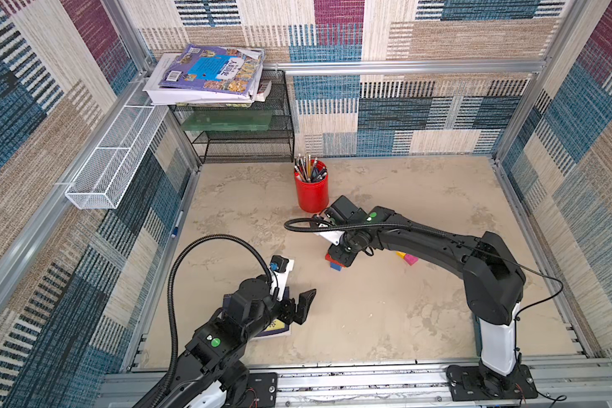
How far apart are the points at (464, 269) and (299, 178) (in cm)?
61.5
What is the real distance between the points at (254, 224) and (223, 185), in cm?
22.3
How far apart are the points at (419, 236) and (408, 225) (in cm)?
2.9
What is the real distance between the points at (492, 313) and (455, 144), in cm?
85.0
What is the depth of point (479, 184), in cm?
115.6
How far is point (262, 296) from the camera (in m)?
0.597
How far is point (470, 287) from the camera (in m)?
0.499
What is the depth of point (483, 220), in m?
1.057
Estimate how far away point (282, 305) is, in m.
0.693
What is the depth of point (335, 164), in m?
1.220
